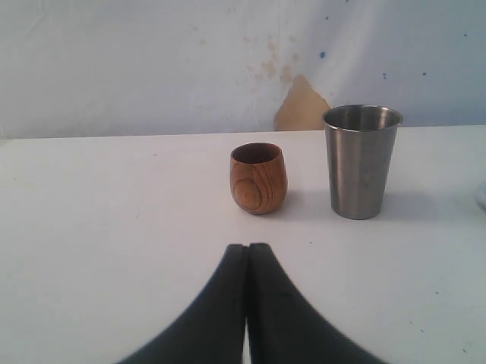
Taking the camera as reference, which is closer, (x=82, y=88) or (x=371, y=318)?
(x=371, y=318)

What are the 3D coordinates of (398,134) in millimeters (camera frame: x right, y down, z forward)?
(289, -57, 694)

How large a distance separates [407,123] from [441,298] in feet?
1.614

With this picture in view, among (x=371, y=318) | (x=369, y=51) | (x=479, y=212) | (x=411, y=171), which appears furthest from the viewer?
(x=369, y=51)

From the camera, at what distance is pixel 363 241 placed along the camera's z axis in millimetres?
423

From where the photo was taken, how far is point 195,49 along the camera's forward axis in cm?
73.4

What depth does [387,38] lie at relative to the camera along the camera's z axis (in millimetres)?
691

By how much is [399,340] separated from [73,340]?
0.278 metres

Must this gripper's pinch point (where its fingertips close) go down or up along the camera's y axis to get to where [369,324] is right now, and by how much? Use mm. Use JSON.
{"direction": "down", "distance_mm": 105}

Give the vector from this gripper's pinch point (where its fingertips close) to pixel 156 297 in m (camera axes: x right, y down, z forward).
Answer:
(-0.085, 0.098, 0.251)

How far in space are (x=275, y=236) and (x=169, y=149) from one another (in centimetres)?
33.4

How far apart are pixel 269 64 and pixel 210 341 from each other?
2.325 ft

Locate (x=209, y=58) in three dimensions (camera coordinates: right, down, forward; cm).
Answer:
(-6.4, -21.2, 73.9)

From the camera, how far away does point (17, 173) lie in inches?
25.64

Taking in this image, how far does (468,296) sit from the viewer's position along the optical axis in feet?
1.129

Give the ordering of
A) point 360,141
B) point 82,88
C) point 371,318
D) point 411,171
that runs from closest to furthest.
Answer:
point 371,318 < point 360,141 < point 411,171 < point 82,88

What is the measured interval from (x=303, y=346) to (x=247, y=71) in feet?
2.344

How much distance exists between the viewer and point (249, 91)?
76.4 cm

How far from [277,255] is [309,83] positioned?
435mm

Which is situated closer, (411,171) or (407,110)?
(411,171)

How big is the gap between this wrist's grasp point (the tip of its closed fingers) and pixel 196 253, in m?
0.319

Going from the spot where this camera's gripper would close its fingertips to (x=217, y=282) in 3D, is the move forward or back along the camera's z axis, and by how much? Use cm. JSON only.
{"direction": "back", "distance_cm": 2.9}

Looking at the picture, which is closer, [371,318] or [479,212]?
[371,318]

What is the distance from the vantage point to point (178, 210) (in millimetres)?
512

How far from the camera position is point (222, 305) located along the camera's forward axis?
3.15 inches

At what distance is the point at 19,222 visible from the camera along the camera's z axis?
0.513m

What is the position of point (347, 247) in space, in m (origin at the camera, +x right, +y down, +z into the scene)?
(0.117, 0.091, 0.416)
